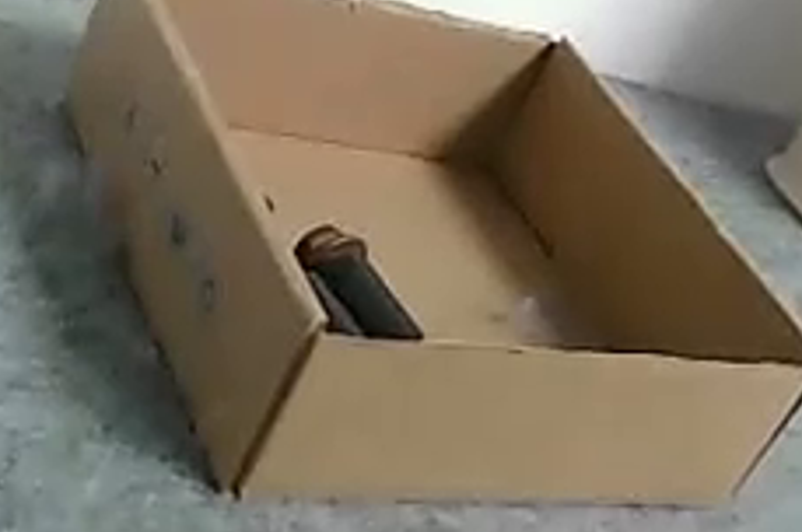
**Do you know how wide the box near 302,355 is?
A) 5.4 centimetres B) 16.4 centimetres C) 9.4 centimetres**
B)

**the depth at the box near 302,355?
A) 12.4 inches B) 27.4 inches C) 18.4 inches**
A)

